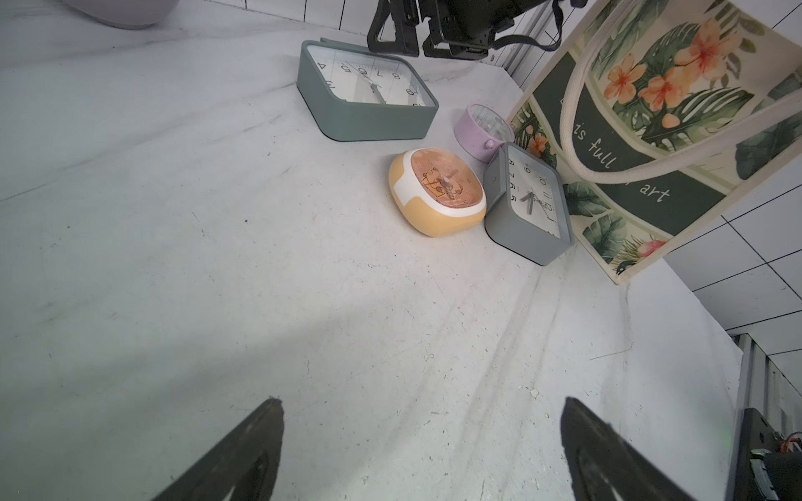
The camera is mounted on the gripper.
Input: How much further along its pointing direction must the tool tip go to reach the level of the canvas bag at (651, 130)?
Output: 27.1 centimeters
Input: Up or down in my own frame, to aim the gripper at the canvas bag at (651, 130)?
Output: up
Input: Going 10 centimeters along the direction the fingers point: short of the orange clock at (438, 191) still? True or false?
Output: true
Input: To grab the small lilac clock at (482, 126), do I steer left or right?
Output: right
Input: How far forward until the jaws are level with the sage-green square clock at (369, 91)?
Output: 29.6 centimeters
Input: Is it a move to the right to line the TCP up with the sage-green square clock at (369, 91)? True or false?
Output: false
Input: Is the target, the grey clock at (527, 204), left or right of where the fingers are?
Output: right
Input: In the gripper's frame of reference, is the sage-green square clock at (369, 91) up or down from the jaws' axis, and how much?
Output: up by 9.6 centimeters
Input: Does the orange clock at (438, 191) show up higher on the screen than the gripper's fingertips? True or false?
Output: true
